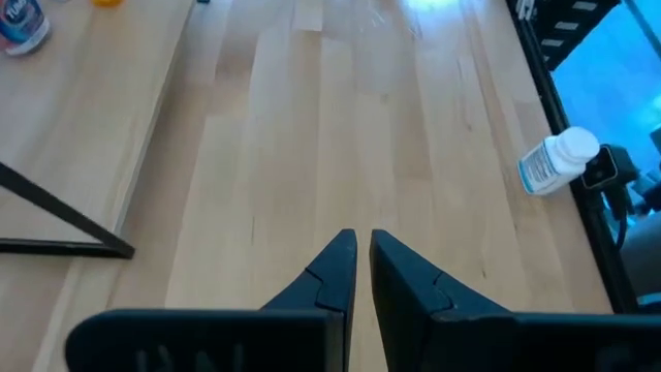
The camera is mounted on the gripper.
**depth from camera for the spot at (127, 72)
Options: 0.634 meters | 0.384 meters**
0.384 meters

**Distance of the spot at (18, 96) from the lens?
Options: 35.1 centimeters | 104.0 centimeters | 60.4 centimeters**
35.1 centimeters

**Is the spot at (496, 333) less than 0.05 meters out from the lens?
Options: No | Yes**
Yes

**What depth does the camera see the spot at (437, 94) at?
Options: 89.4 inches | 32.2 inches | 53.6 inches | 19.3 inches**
19.3 inches

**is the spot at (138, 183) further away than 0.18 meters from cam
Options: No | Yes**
Yes

